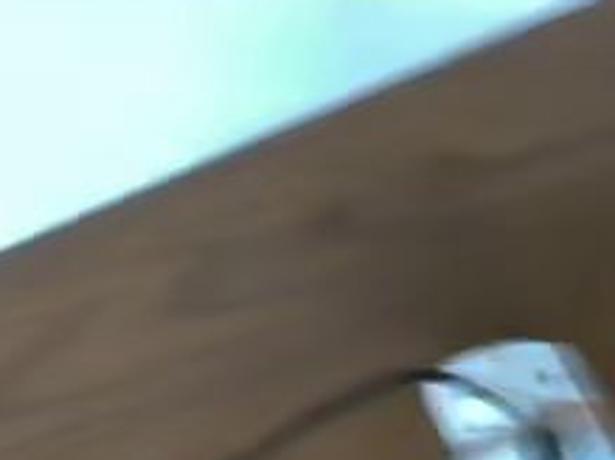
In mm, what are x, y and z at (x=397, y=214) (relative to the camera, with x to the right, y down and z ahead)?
(51, -8, 517)

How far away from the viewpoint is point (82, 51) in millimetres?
507

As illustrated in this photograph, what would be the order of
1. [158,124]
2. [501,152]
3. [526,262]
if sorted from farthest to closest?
1. [158,124]
2. [501,152]
3. [526,262]

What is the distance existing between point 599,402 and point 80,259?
313 millimetres

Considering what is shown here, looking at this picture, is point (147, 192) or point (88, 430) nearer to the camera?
point (88, 430)

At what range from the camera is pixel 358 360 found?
1.547 ft

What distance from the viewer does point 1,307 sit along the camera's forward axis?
0.554 m

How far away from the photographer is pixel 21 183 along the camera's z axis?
22.02 inches

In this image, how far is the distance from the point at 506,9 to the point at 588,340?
0.762 feet

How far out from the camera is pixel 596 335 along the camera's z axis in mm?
448

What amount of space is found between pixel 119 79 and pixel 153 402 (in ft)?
0.600

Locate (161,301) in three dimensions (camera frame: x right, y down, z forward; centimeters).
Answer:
(-8.3, 4.2, 52.5)

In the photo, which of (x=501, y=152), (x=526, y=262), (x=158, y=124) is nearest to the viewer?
(x=526, y=262)

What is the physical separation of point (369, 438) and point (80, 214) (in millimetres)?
245

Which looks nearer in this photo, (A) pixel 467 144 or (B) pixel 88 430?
(B) pixel 88 430

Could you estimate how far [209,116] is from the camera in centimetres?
56.8

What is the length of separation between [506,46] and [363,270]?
0.573ft

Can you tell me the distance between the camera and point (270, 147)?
57.0 centimetres

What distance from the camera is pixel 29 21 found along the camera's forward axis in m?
0.484

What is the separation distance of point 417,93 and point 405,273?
0.417 feet

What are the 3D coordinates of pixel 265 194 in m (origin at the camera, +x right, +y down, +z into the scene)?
(-0.024, -0.020, 0.549)

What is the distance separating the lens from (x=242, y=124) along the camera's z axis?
0.583 meters
